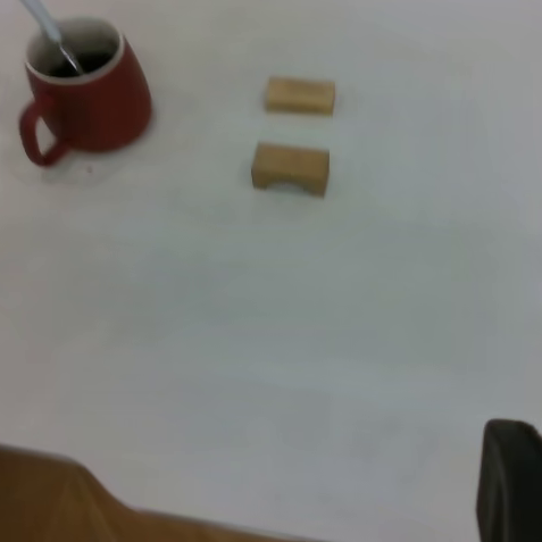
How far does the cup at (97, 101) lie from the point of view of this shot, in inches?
Roughly 21.7 in from the viewpoint.
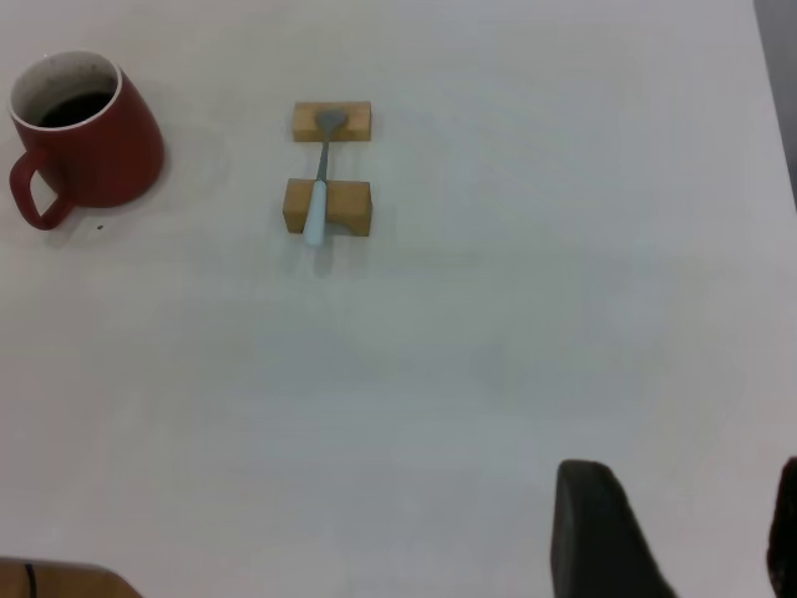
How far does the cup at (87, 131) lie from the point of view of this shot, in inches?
Roughly 20.3 in from the viewpoint.
